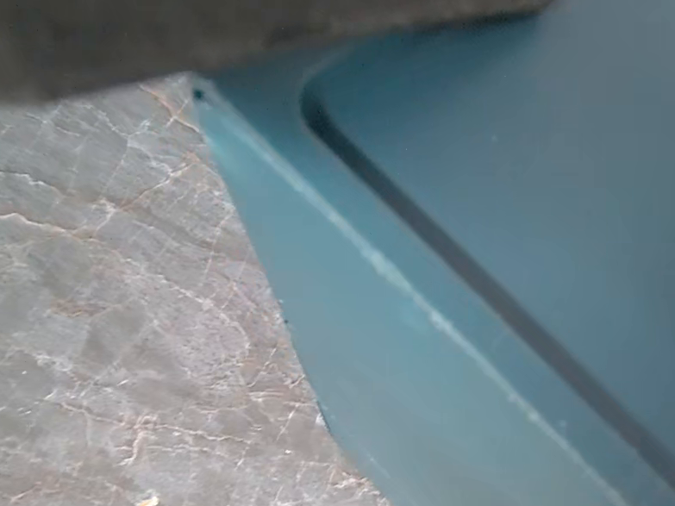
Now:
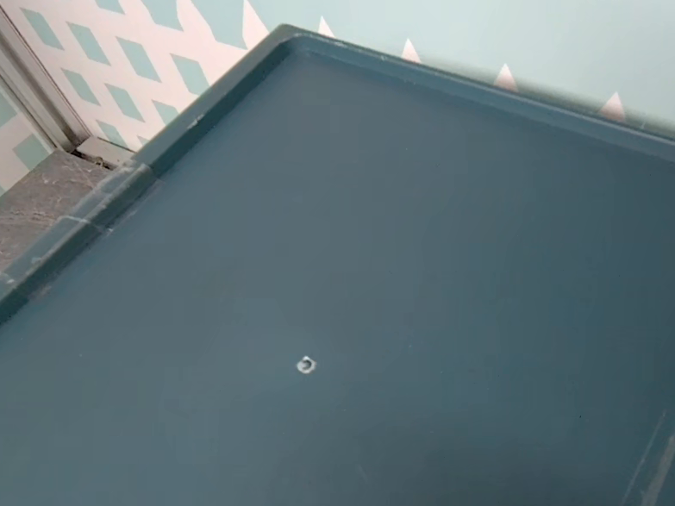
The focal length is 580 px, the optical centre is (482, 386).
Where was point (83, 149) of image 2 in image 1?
out of view
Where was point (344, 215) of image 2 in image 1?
out of view
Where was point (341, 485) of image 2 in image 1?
out of view
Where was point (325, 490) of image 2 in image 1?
out of view
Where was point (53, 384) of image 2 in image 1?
out of view
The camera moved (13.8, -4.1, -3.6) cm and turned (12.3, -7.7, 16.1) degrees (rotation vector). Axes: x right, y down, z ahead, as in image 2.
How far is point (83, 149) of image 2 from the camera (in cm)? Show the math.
Same point in image 1: out of view, so can't triangulate
Depth by eye ≈ 57.4 cm
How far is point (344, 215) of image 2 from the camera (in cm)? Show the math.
Same point in image 1: out of view, so can't triangulate
Depth by eye ≈ 15.7 cm
